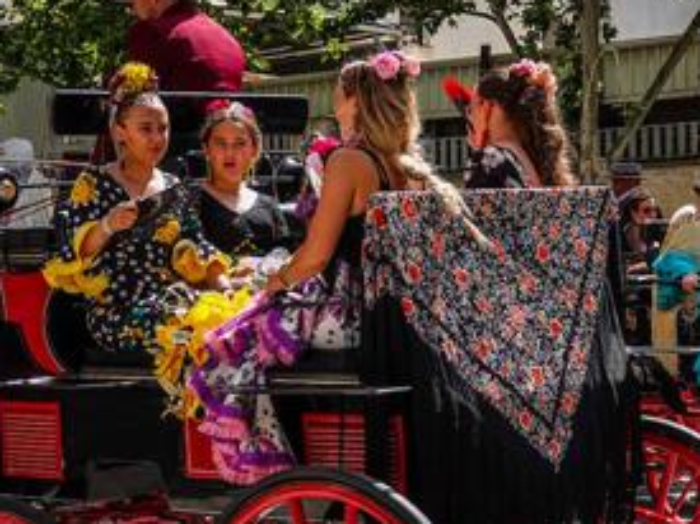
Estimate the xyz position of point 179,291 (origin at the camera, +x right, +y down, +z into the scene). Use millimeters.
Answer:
(-554, 97, 6097)

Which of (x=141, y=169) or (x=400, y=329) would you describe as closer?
(x=400, y=329)

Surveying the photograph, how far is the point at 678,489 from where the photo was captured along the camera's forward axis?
22.2ft

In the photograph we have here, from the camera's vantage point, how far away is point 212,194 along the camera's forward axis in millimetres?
6583

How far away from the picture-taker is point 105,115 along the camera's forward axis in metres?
7.10

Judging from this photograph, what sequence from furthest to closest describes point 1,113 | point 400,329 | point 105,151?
1. point 1,113
2. point 105,151
3. point 400,329

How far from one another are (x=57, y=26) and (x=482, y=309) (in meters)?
18.7

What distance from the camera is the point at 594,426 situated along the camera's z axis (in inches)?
214

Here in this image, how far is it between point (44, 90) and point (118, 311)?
112 ft

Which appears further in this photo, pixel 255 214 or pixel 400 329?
pixel 255 214

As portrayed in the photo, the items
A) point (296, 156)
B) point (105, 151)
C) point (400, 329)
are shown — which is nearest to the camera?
point (400, 329)

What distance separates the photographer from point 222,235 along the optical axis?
657 centimetres

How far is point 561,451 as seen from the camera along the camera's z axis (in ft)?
17.4

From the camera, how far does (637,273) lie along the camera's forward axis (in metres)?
11.3

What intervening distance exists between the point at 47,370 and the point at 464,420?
1.85 meters

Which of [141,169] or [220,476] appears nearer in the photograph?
[220,476]

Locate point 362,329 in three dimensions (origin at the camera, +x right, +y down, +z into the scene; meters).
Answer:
(0.04, 0.19, 5.10)

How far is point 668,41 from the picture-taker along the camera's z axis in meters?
29.6

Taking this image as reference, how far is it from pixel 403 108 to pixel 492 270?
588mm

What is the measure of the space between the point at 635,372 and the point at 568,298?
569 millimetres

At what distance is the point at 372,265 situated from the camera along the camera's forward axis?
504 cm

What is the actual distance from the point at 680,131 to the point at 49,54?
9.11 meters

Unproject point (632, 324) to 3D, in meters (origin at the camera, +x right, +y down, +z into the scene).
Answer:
(1.74, 0.38, 11.34)
